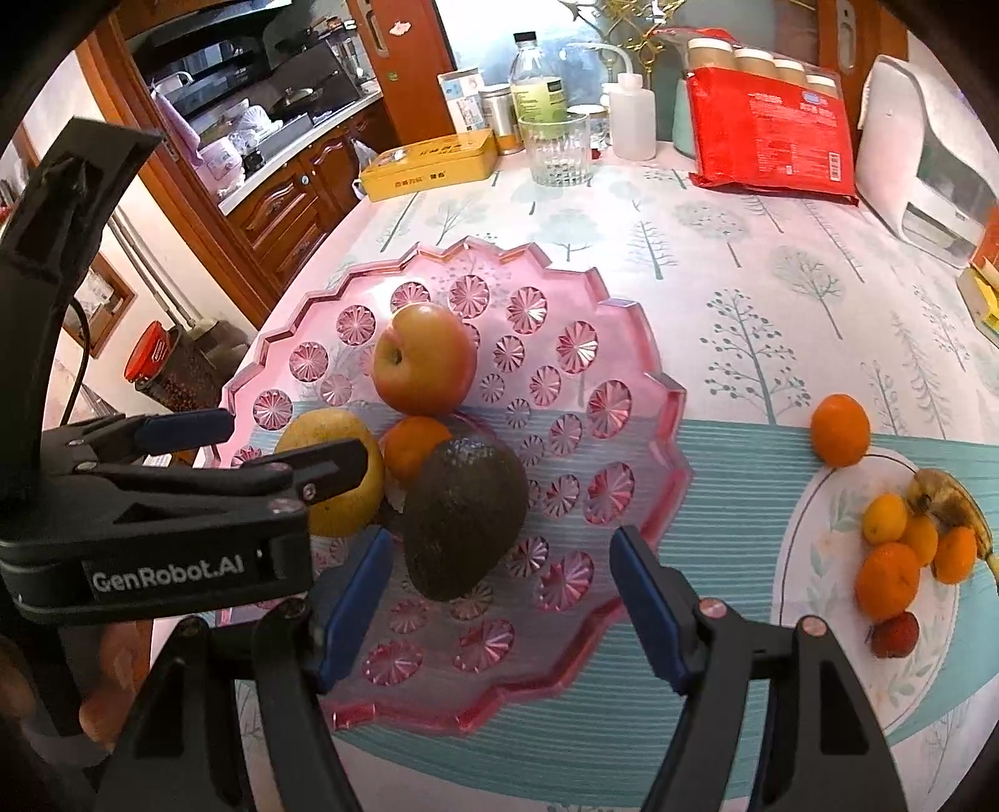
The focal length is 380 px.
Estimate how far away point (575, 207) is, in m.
0.347
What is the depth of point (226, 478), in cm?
7.5
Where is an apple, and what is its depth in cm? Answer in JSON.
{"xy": [424, 353], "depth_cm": 19.5}
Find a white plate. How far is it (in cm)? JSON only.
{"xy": [820, 542], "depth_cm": 15.7}
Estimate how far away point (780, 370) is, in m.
0.214
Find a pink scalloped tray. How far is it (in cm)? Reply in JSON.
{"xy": [570, 385], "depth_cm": 20.3}
